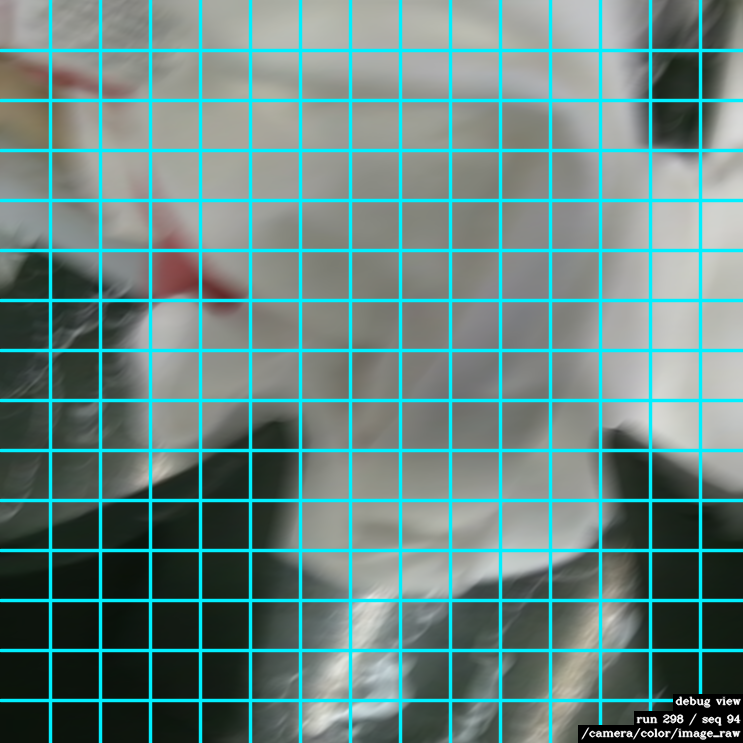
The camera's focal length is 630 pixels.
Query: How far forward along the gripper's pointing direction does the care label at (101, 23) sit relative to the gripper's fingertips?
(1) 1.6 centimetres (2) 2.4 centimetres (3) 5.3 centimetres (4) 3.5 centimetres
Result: (4) 3.5 centimetres
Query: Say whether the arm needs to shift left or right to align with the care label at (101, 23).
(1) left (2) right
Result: (1) left
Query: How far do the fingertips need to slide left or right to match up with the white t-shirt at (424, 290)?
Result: left: 0.6 centimetres
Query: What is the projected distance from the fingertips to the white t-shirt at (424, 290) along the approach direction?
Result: 1.8 centimetres
